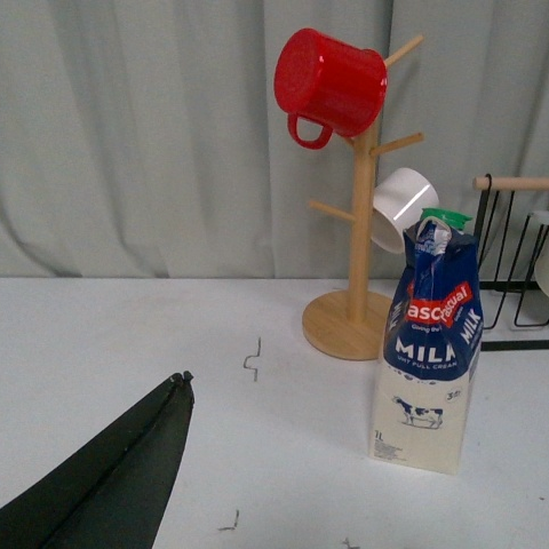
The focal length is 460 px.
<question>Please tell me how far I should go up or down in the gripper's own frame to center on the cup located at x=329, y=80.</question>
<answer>up 2.8 cm</answer>
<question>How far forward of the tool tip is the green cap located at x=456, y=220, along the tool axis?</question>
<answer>20.4 cm</answer>
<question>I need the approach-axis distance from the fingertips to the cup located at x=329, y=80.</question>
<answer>30.2 cm</answer>
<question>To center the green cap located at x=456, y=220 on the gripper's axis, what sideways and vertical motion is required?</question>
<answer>right 7.7 cm, down 4.6 cm</answer>
